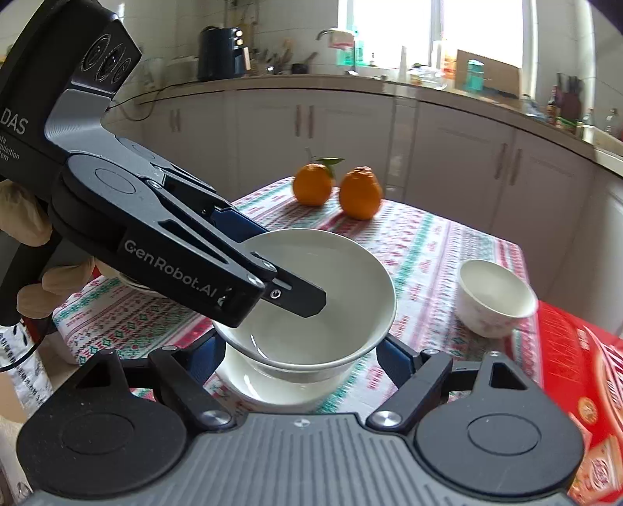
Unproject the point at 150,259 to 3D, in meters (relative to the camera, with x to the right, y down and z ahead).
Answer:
(-0.045, -0.003, 0.077)

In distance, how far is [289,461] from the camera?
0.04 metres

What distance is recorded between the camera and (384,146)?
1.01 metres

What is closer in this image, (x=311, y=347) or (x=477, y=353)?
(x=311, y=347)

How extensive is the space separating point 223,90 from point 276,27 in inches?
25.05

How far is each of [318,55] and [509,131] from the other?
44.02 inches

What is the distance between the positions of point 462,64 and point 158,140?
5.863ft

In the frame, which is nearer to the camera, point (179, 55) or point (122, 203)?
point (122, 203)

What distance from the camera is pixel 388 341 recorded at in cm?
12.8

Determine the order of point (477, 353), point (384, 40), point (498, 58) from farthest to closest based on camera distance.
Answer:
point (384, 40)
point (498, 58)
point (477, 353)

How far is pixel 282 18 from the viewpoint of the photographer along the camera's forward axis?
124.9cm

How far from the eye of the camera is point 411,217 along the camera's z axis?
534 millimetres

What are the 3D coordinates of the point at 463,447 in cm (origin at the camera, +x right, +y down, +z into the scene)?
(3.1, 3.4, 4.1)

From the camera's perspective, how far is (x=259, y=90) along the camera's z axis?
111.0cm

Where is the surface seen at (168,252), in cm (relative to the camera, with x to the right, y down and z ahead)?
(-3.9, -0.4, 7.8)

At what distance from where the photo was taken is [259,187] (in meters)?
1.39

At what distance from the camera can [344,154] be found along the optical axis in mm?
1109

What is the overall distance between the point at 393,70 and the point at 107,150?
1.55 m

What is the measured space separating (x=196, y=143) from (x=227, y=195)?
358 mm

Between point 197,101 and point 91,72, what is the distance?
1.52 m

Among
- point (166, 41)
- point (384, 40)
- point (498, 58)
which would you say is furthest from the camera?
point (166, 41)

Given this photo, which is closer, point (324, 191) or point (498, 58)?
point (324, 191)

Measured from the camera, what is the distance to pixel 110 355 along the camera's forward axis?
0.258ft
